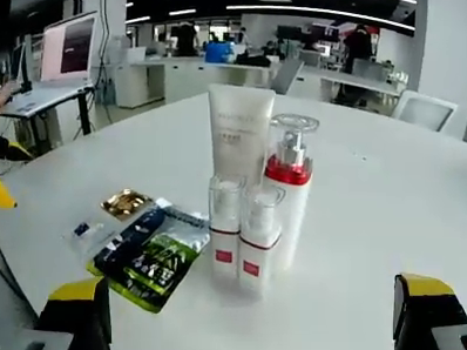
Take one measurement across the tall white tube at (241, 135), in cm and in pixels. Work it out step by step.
Real size ≈ 5.2 cm
Endpoints: (211, 133), (267, 138)
Size in pixels = √((267 - 211)² + (138 - 133)²) = 56 px
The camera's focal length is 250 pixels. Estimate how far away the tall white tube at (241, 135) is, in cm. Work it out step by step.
Depth = focal length × real size / size in pixels = 250 × 5.2 / 56 = 23.2 cm
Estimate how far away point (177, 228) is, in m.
0.309
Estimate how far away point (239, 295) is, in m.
0.232
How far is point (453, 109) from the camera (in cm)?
96.7
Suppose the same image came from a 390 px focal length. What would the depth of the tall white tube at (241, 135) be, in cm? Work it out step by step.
Depth = focal length × real size / size in pixels = 390 × 5.2 / 56 = 36.2 cm
